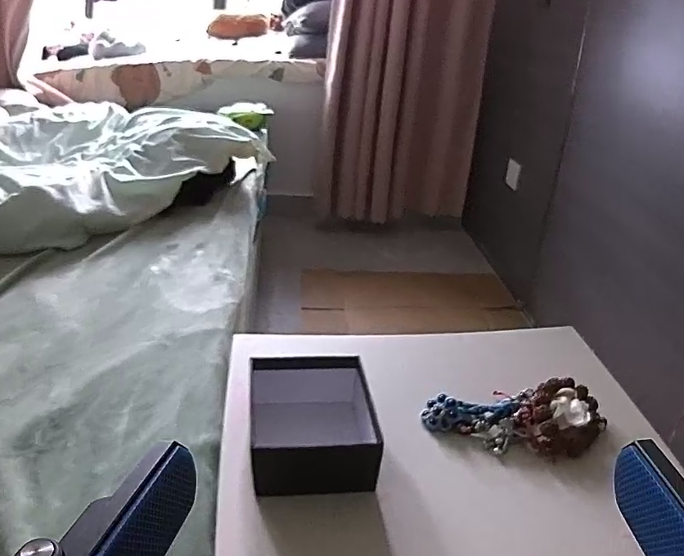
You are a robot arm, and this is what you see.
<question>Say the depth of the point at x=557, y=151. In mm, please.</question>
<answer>1281 mm</answer>
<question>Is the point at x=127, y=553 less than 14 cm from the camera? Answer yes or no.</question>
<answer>yes</answer>
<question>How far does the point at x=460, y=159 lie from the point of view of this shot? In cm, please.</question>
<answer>188.3 cm</answer>
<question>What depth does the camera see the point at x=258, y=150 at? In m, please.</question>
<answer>1.043 m</answer>
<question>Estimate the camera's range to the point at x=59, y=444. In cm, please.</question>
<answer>39.7 cm</answer>
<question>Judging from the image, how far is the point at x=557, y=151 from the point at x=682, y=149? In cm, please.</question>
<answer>51.0 cm</answer>
